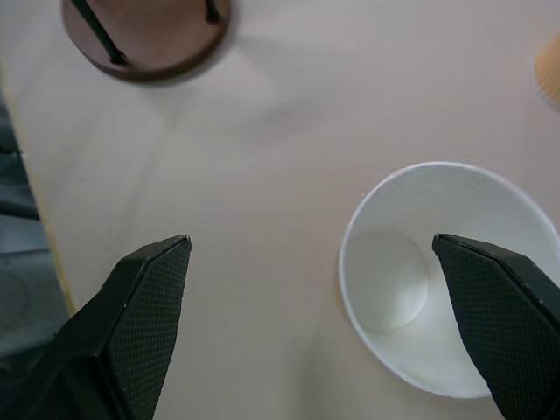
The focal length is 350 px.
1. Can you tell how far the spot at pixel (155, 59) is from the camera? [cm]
21.2 centimeters.
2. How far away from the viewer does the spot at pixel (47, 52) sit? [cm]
22.1 centimeters.
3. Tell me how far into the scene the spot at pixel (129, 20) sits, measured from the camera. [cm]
21.8 centimeters.
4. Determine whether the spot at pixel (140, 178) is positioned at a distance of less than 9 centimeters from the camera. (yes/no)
No.
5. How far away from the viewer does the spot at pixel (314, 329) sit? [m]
0.180 meters.
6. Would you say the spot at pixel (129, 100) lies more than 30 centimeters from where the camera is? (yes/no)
No.
